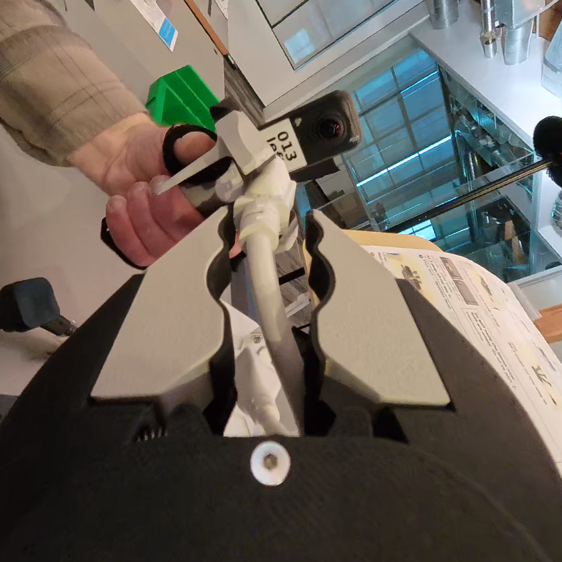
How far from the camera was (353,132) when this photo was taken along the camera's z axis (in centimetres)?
23.3

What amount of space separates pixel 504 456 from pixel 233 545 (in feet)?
0.153

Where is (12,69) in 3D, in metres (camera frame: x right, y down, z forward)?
(-0.179, -0.141, 0.189)

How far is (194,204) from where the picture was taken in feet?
0.649

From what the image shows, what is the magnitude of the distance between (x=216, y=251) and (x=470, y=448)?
7.8cm

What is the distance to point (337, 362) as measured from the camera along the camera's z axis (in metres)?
0.073

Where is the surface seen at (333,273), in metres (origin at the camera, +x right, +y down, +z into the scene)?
(0.015, -0.003, 0.096)

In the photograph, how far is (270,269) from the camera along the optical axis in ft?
0.353

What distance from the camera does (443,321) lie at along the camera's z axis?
0.084 meters

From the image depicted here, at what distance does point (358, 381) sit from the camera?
69mm

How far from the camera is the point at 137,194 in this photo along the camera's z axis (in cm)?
19.8

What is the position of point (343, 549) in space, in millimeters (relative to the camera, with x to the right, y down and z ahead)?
(8, 34, 46)

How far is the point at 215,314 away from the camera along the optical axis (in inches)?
3.22

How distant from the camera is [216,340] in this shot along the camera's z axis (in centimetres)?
7.5
